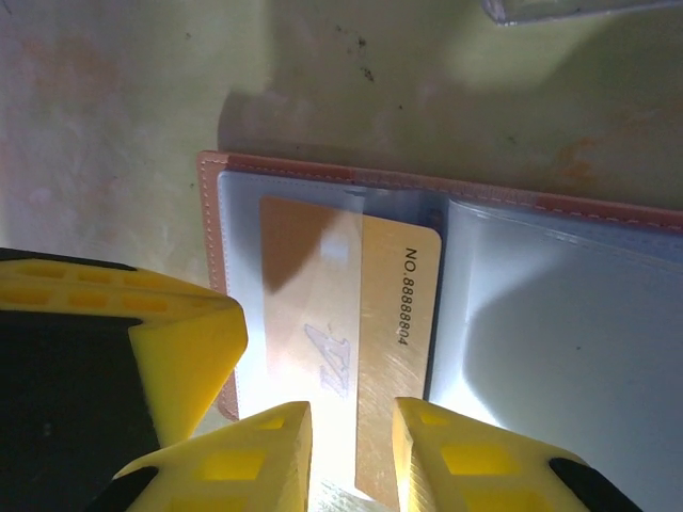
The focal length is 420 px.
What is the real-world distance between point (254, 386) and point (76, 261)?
70mm

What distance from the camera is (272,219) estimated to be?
120mm

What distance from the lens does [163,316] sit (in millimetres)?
96

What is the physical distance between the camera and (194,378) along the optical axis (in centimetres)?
10.1

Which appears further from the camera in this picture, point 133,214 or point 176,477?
point 133,214

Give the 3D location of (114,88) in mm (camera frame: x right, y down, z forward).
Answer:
(-87, -64, 156)

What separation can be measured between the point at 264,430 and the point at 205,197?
3.65 inches

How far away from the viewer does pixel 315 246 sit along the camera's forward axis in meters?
0.11

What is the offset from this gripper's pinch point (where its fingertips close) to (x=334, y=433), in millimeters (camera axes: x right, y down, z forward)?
(-5, 20, 39)

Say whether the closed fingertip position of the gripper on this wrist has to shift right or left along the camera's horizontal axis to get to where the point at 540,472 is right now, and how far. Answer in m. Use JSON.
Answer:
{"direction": "right", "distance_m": 0.027}

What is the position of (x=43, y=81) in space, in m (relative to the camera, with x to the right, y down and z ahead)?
(-0.136, -0.079, 0.185)

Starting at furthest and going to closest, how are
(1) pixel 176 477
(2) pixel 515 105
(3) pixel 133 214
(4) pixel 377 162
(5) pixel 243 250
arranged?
(3) pixel 133 214 → (5) pixel 243 250 → (4) pixel 377 162 → (2) pixel 515 105 → (1) pixel 176 477

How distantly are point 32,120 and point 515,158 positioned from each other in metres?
0.23

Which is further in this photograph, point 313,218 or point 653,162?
point 313,218

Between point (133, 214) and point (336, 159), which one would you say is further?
point (133, 214)

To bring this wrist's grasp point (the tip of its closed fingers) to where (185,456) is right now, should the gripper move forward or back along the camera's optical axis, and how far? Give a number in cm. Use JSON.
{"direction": "back", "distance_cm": 2.6}

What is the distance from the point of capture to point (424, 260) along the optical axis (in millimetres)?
97

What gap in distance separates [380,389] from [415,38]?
8.8 centimetres

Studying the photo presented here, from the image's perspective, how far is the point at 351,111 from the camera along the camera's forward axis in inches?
4.07

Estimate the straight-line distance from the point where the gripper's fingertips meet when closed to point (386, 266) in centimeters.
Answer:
3.7

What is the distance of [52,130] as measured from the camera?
7.61 inches

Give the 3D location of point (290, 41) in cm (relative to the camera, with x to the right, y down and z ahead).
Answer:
(-1.4, -5.6, 10.8)

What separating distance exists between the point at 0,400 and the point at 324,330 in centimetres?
7.3

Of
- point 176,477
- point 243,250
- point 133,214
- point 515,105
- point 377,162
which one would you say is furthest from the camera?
point 133,214

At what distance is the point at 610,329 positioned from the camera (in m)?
0.08

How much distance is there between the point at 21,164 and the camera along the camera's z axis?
0.22 m

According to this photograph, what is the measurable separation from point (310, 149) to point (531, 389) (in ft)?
0.27
